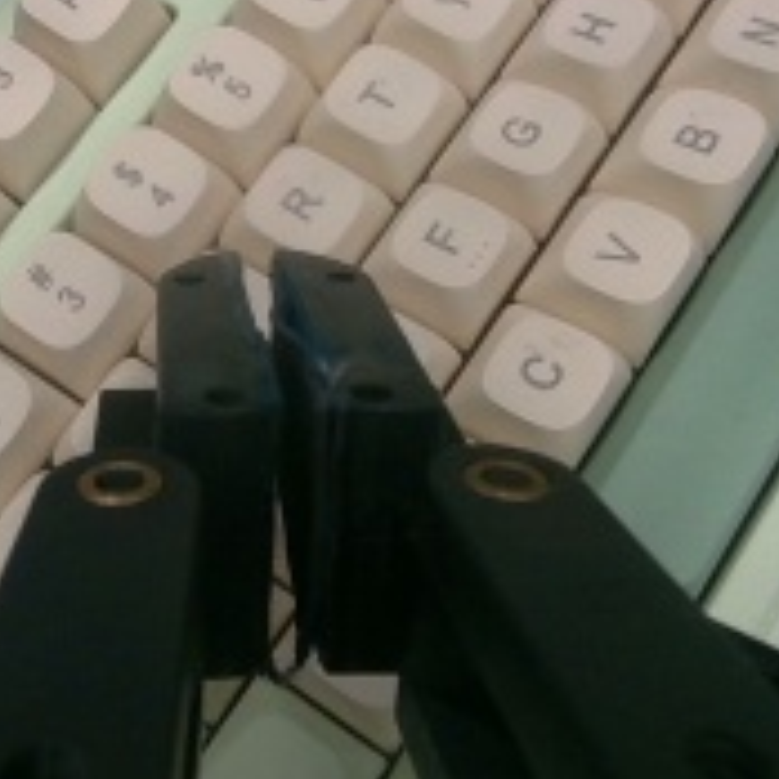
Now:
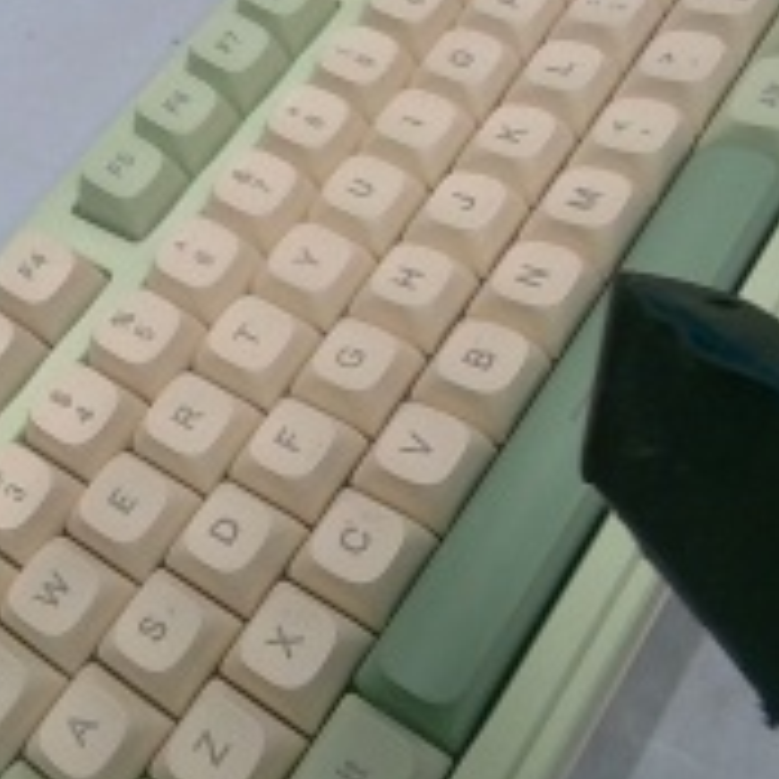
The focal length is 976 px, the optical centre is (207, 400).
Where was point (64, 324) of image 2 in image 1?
[115, 80]
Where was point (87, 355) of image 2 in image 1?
[153, 118]
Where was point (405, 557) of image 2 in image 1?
[605, 398]
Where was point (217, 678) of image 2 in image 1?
hidden
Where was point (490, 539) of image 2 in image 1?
[719, 376]
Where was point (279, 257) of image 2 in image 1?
out of view
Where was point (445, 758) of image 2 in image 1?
hidden
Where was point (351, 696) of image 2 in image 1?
hidden
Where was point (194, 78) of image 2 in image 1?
out of view
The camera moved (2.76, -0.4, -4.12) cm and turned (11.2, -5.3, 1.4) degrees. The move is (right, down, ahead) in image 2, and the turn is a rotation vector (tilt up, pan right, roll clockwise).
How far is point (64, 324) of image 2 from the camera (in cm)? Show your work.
In image 1: (115, 80)
Lens distortion: small
With the camera's turn undone = (115, 80) rotated by (-11.2, 5.3, -1.4) degrees = (203, 283)
Parallax in x = 203 - 64 = 139 px
Pixels from centre = 203 - 207 = -4 px
Depth = (focal length * move right - pixels from centre * move ahead) / parallax = (976 * 2.76 - (-4) * (-4.12)) / 139 = (2693.76 - 16.48) / 139 = 2677.28 / 139 = 19.3 cm
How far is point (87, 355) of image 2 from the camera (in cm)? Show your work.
In image 1: (153, 118)
Lens distortion: small
With the camera's turn undone = (153, 118) rotated by (-11.2, 5.3, -1.4) degrees = (240, 317)
Parallax in x = 240 - 87 = 153 px
Pixels from centre = 240 - 207 = 33 px
Depth = (focal length * move right - pixels from centre * move ahead) / parallax = (976 * 2.76 - 33 * (-4.12)) / 153 = (2693.76 - (-135.96)) / 153 = 2829.72 / 153 = 18.5 cm
